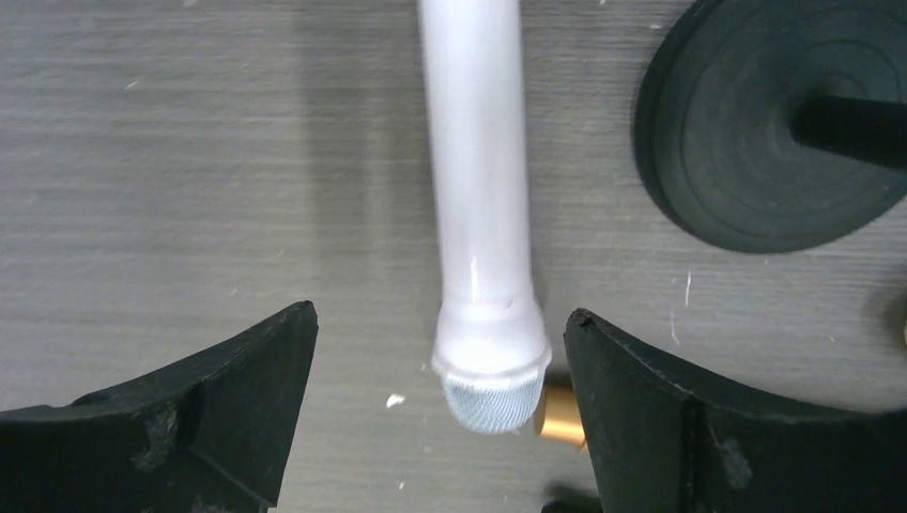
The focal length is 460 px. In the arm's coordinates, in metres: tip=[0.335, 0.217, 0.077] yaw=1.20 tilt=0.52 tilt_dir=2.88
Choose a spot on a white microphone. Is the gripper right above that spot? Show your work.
White microphone: pixel (479, 214)
Going straight down, the gripper lands at: (445, 281)
Error right in the image ≈ 0.013 m
Error up in the image ≈ 0.028 m
Image right, in the arm's axes = (cos(yaw), sin(yaw)) = (cos(1.20), sin(1.20)) = (0.362, 0.932)
Image up, in the arm's axes = (-sin(yaw), cos(yaw)) = (-0.932, 0.362)
Move = error right × image right + error up × image up = 0.013 × (0.362, 0.932) + 0.028 × (-0.932, 0.362) = (-0.021, 0.022) m
New position = tip + move = (0.335, 0.217) + (-0.021, 0.022) = (0.314, 0.239) m
Distance to move = √((-0.021)² + 0.022²) = 0.030 m
Lined up (within 0.02 m)? 0.030 ≥ 0.02, so no
